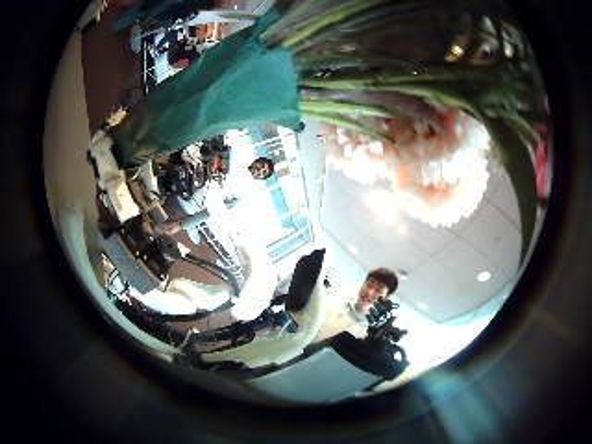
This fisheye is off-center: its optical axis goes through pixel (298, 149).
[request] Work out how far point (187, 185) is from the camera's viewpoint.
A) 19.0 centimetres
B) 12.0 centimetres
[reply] B
